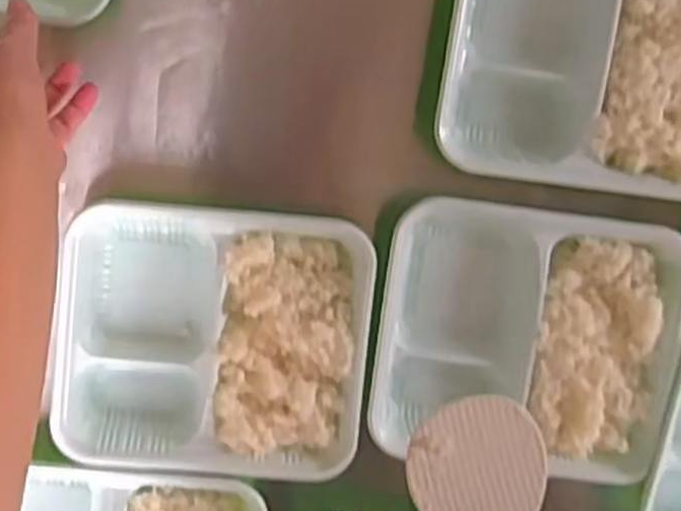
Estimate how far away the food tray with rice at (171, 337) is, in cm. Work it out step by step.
Endpoints: (53, 341), (368, 341)
Actual size ≈ 22.8 cm
Apparent size = 368 - 53 = 315 px
Focal length ≈ 810 px
Distance from the camera = focal length * actual size / apparent size = 810 * 22.8 / 315 = 58.6 cm
